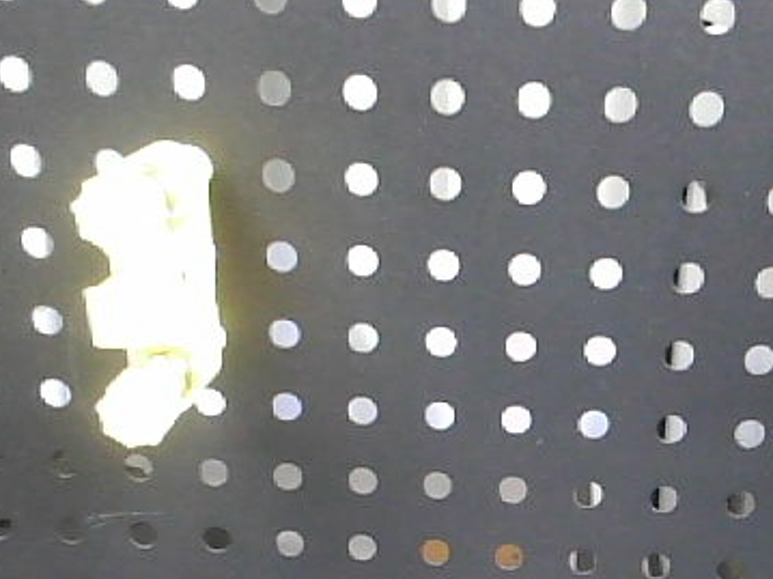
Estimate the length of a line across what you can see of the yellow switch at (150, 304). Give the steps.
Actual size ≈ 5.7 cm
Edge pixels: (139, 148), (161, 440)
Size in pixels = √((161 − 139)² + (440 − 148)²) = 293 px
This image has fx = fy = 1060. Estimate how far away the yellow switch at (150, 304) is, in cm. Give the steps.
Distance from the camera = focal length × actual size / size in pixels = 1060 × 5.7 / 293 = 20.6 cm
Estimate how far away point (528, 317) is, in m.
0.21
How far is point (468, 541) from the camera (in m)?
0.23
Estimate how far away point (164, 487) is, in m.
0.23
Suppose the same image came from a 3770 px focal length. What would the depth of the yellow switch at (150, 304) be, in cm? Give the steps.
Distance from the camera = focal length × actual size / size in pixels = 3770 × 5.7 / 293 = 73.3 cm
